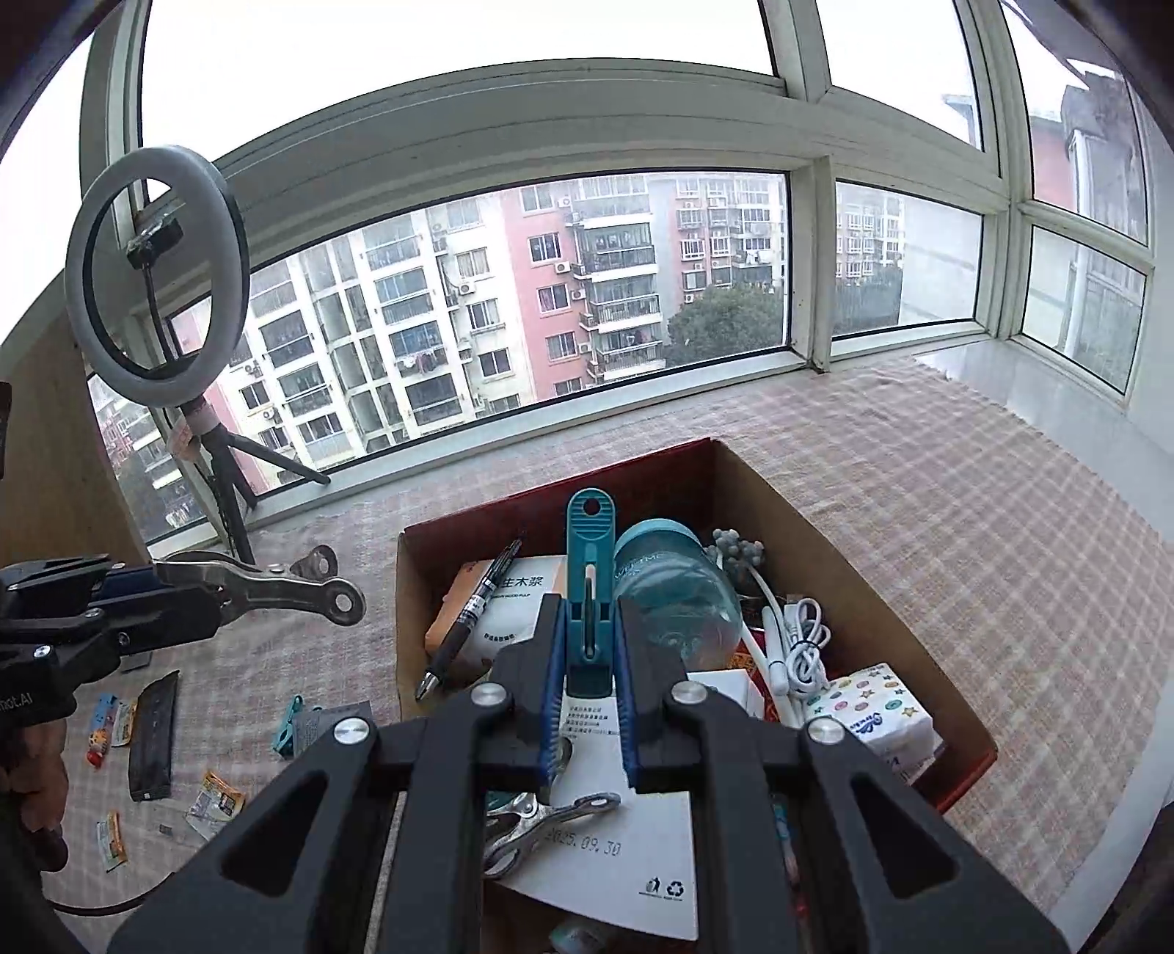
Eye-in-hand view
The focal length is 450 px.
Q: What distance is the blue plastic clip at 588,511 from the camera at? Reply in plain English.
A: Approximately 128 millimetres.
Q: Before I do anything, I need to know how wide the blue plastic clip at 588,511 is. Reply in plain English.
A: My estimate is 11 millimetres.
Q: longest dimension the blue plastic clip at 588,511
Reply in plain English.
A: Roughly 58 millimetres.
